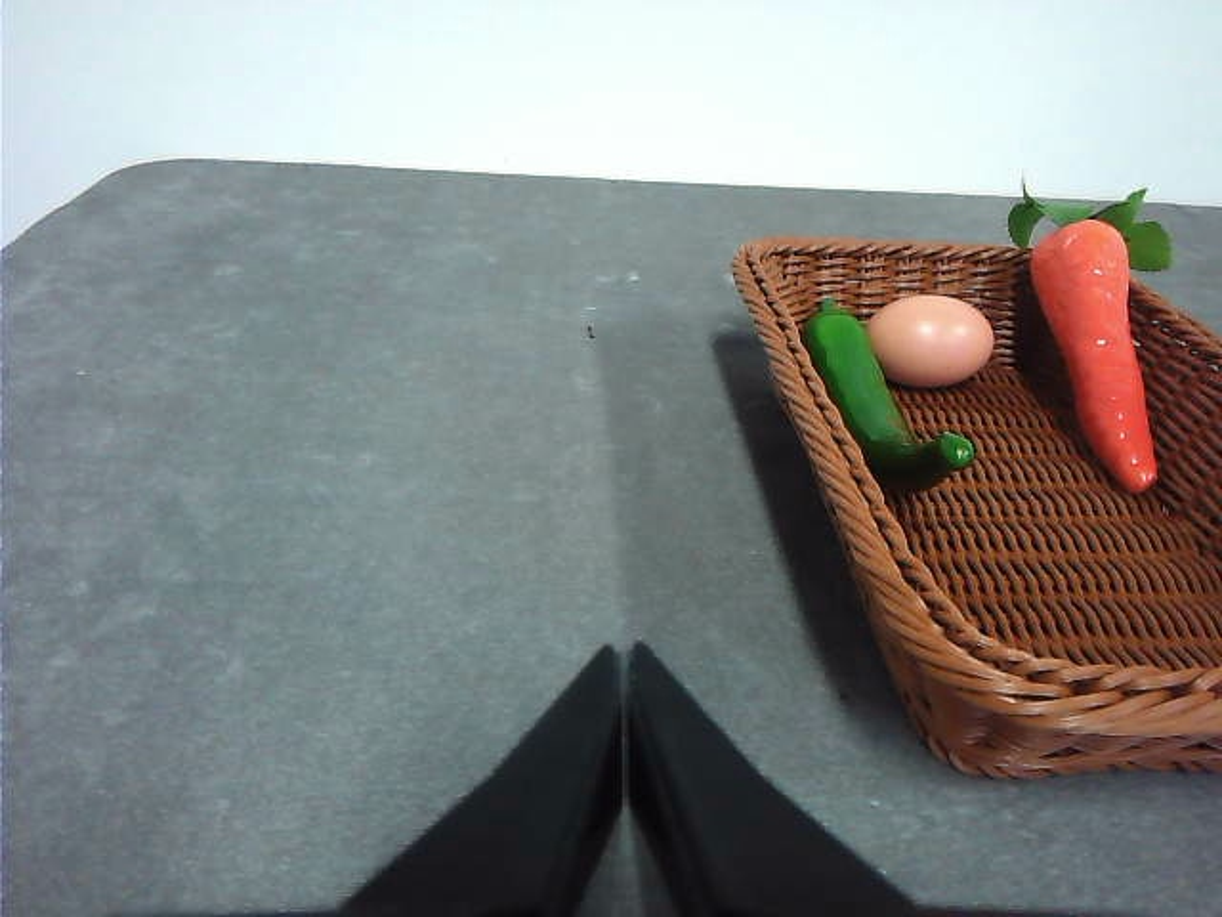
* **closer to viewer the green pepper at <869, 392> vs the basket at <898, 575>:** basket
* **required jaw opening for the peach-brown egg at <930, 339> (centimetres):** 6
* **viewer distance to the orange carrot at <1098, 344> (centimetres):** 38
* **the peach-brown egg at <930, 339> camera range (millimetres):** 402
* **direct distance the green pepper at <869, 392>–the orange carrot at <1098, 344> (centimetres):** 11
